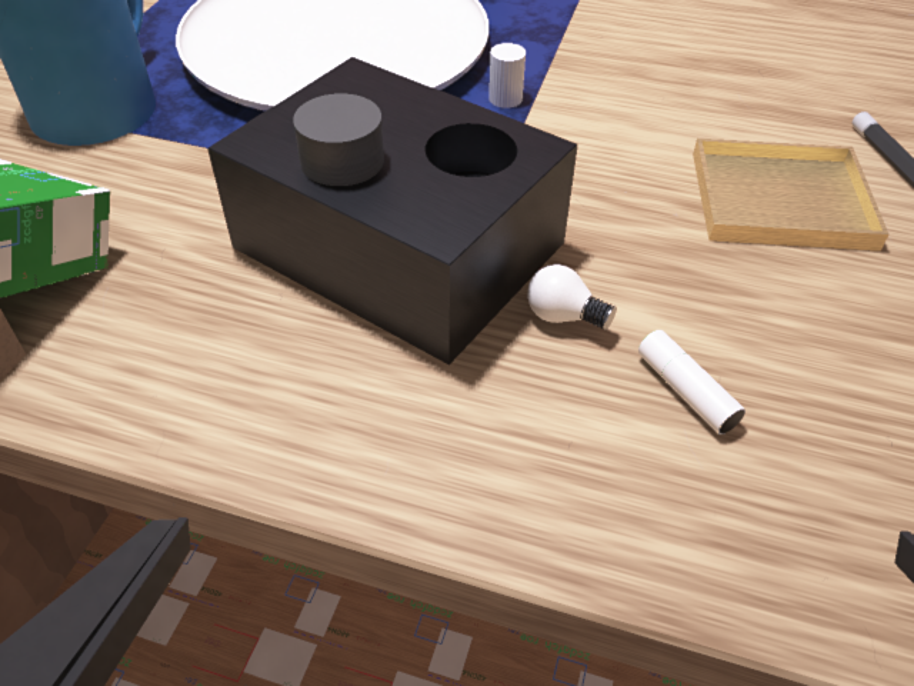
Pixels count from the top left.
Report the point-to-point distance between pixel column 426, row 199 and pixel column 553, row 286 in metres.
0.067
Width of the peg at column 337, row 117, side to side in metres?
0.036
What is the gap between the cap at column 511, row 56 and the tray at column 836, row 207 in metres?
0.107
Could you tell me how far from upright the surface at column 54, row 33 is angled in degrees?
0
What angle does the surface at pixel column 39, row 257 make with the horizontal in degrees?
90
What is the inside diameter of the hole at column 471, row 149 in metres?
0.041
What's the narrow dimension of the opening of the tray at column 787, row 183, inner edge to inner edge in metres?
0.069
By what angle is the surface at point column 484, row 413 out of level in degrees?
0
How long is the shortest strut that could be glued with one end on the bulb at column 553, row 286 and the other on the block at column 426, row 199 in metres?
0.008
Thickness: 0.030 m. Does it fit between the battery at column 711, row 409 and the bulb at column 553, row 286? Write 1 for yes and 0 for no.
0
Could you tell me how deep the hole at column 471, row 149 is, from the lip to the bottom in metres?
0.027
